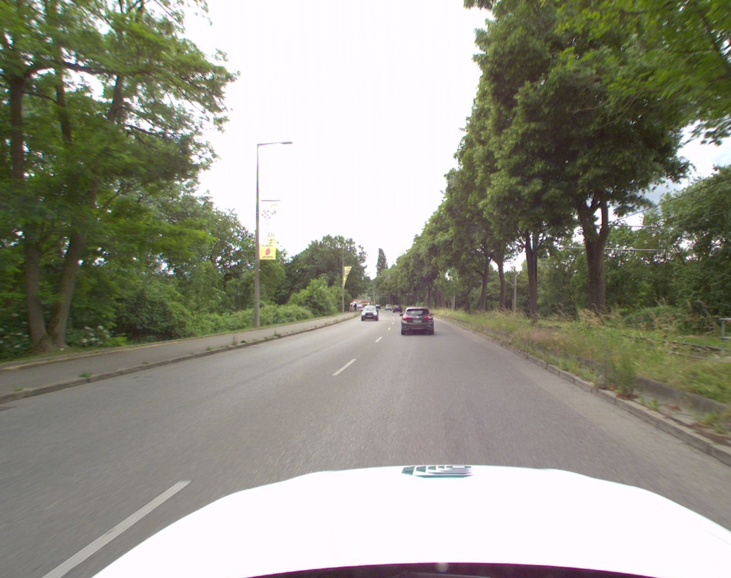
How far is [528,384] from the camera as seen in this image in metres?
7.79

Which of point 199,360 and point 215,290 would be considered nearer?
point 199,360

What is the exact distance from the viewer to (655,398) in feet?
18.2

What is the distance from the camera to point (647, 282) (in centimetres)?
3736

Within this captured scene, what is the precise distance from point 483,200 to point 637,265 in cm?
3526

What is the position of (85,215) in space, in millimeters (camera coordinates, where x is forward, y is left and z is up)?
(13127, 7480, 1942)

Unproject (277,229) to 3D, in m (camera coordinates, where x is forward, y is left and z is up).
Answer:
(27.56, 5.11, 3.56)

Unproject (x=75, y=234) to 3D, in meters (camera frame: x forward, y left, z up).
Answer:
(14.02, 8.27, 1.55)

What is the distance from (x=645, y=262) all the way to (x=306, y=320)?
36317 mm

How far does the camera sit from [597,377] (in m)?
6.85

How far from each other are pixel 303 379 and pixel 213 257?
167 feet

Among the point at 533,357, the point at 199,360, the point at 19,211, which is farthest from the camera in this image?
the point at 19,211

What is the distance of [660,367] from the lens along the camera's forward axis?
636 cm

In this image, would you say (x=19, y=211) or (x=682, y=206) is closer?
(x=19, y=211)

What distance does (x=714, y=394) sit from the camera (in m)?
4.57

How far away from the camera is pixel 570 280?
48.4 m

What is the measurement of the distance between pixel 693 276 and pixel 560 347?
24.5m

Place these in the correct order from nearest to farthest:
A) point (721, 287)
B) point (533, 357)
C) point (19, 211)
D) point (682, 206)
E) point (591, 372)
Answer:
1. point (591, 372)
2. point (533, 357)
3. point (19, 211)
4. point (721, 287)
5. point (682, 206)

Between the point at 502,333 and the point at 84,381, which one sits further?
the point at 502,333

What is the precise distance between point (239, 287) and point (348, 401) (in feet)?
162

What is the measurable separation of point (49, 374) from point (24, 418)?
12.9 ft

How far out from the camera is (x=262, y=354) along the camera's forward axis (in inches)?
570

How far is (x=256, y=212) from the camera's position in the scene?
27.1 metres
